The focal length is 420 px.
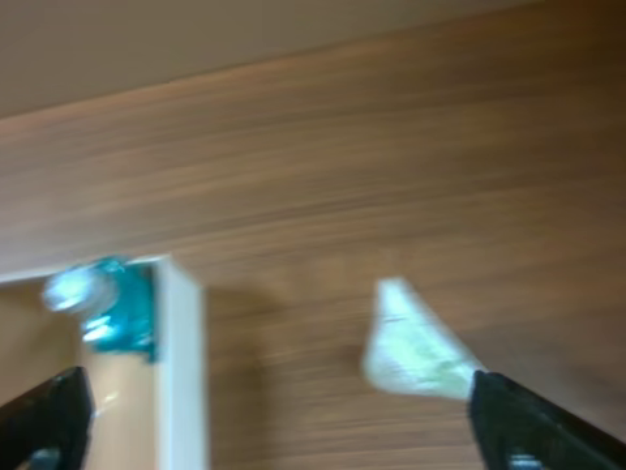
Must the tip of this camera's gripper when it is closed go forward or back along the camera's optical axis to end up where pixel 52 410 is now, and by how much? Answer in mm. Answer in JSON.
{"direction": "back", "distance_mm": 20}

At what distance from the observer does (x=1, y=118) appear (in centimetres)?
54.2

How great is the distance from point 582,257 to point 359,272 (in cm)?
22.3

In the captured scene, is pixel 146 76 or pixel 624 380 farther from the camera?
pixel 146 76

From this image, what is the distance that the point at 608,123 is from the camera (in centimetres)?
49.0

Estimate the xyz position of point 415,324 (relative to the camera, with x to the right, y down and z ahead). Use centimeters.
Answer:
(9.9, 8.7, 42.0)

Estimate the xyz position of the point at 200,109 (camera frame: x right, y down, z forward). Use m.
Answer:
(-0.143, -0.159, 0.527)

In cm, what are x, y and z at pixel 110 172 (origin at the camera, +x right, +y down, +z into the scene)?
(-24.7, -7.5, 50.0)

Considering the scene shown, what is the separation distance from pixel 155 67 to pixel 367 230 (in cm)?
34.1

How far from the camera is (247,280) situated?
444mm

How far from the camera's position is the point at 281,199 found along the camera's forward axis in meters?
0.476

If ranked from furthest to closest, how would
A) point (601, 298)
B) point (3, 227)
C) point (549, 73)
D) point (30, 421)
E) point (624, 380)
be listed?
point (549, 73) > point (3, 227) > point (601, 298) > point (624, 380) > point (30, 421)

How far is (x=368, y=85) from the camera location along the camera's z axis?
0.525 meters

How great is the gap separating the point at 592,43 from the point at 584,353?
377mm

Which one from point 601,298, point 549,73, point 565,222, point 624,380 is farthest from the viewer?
point 549,73

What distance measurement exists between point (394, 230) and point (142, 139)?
32.5cm

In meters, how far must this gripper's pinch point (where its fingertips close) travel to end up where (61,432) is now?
0.046

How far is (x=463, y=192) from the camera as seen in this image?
468 mm

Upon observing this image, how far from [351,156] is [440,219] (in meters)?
0.122

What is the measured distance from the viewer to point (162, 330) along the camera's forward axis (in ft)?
1.081

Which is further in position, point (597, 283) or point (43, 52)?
point (43, 52)

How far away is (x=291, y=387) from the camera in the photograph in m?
0.404

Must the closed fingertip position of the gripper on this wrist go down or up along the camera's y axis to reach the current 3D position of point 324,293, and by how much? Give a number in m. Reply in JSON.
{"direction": "down", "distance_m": 0.025}

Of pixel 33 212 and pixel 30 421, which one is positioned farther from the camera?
pixel 33 212

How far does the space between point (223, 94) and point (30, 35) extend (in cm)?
22.3

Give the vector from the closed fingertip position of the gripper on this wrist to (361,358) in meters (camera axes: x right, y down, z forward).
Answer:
(0.052, 0.084, 0.316)

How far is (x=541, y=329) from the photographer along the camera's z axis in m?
0.413
